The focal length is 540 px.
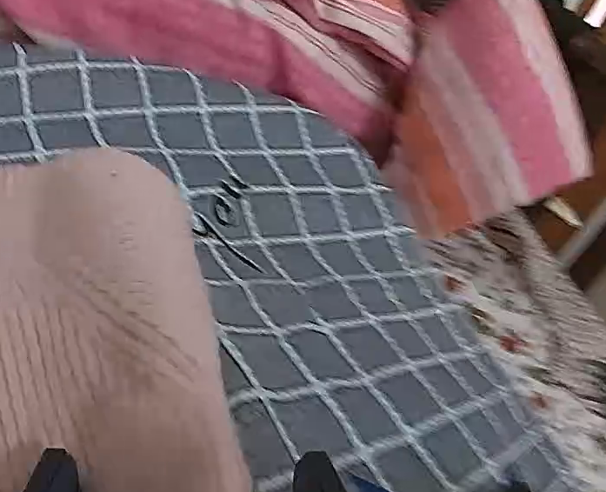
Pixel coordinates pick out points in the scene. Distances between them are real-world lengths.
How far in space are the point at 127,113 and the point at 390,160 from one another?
10.55 inches

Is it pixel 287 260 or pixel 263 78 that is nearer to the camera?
pixel 287 260

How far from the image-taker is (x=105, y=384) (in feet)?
0.43

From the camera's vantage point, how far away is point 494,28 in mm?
457

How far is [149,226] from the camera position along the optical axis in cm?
18.2

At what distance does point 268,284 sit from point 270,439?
0.392 feet

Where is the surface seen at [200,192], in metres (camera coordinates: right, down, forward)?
(-0.065, -0.035, 0.338)

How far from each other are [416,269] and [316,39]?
22.3 cm

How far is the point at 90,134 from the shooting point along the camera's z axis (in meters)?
0.32

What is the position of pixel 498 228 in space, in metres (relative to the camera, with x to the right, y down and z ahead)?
(0.230, -0.026, 0.597)

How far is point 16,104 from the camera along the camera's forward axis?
305mm

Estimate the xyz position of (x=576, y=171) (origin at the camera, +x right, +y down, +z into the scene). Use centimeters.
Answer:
(26.5, -7.8, 46.2)

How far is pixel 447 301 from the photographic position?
40.9cm

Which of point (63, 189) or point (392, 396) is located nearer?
point (63, 189)

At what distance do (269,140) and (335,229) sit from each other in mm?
85

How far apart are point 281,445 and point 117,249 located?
9.9cm

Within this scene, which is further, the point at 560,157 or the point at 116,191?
the point at 560,157

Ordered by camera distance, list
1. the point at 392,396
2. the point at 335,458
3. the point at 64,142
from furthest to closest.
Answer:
1. the point at 64,142
2. the point at 392,396
3. the point at 335,458

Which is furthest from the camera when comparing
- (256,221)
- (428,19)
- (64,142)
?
(428,19)

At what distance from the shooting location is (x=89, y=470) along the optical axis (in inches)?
4.36

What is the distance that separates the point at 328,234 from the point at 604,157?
0.42 m

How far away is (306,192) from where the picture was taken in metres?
0.40

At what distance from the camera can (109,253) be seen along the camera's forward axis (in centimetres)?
16.4
